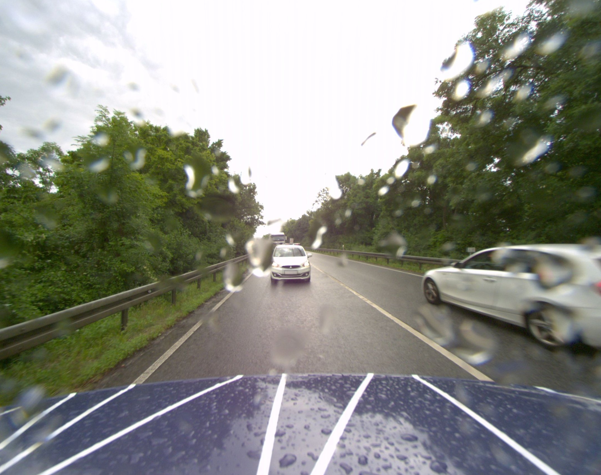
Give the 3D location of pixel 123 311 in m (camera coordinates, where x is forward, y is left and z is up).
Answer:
(4.08, 3.01, -1.26)

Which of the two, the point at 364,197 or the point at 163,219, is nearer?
the point at 163,219

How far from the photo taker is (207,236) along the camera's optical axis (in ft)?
51.8

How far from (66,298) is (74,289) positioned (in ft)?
1.58

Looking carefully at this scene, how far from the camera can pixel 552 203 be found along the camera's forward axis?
962 cm

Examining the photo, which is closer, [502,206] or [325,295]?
[325,295]

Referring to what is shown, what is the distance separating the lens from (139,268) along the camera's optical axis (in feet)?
20.8

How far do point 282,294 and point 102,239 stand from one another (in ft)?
17.5

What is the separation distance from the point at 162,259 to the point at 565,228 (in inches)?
574

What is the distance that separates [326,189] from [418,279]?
35915 mm

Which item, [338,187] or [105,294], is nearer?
[105,294]

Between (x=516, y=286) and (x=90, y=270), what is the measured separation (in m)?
8.76

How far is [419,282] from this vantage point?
1032 cm

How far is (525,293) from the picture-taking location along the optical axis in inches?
153

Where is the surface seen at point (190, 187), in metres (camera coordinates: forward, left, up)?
(12.49, 5.54, 2.47)

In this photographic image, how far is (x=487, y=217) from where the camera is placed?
14.4m

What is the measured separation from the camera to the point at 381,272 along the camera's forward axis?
44.5 feet

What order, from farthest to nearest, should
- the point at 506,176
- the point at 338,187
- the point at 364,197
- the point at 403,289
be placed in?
1. the point at 338,187
2. the point at 364,197
3. the point at 506,176
4. the point at 403,289

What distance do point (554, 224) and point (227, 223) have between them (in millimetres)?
19296

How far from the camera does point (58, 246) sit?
19.0 feet

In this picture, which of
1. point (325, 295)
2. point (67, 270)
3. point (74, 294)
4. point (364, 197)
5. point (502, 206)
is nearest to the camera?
point (74, 294)

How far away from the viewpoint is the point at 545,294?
3.60 m

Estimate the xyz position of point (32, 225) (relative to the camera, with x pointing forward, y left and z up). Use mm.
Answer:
(5730, 6461, 287)
